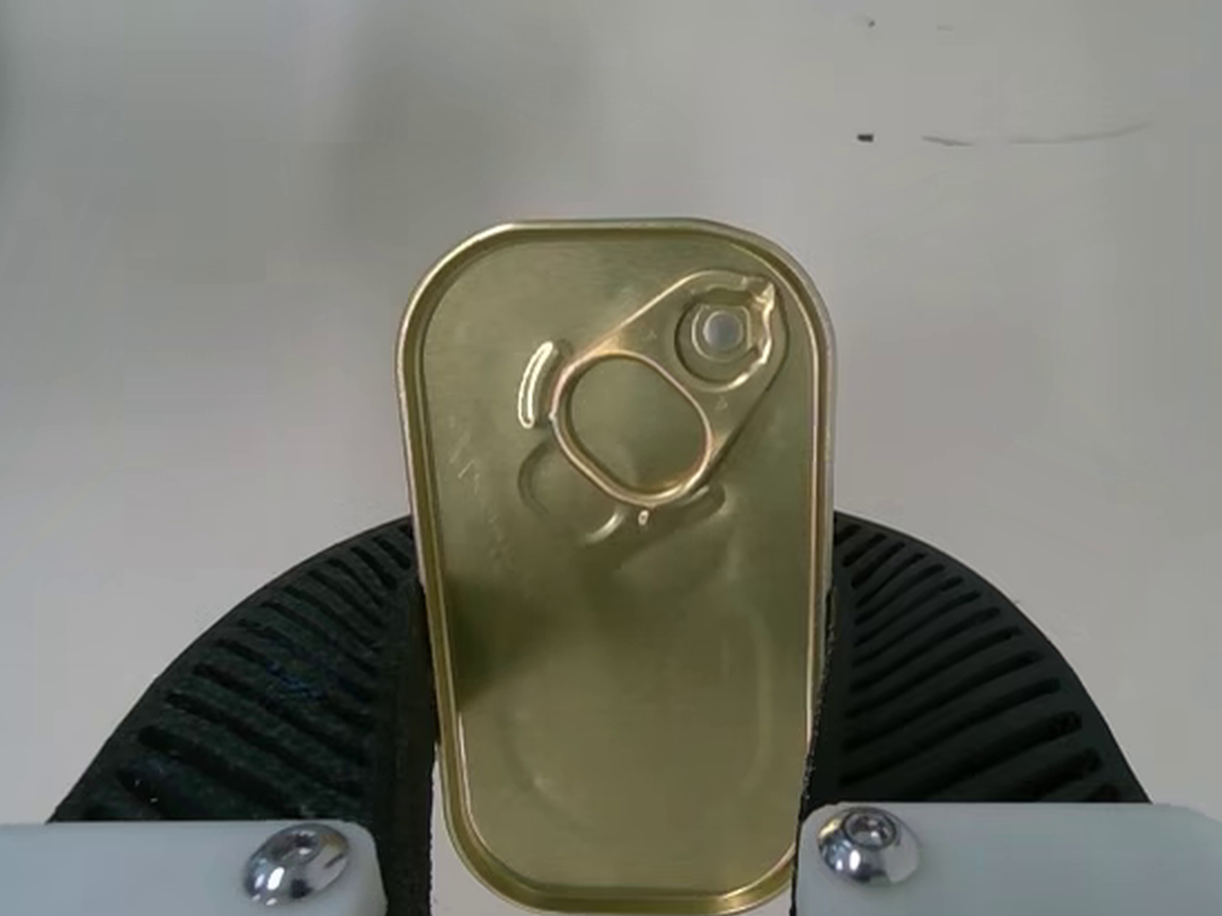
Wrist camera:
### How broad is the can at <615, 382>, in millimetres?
49

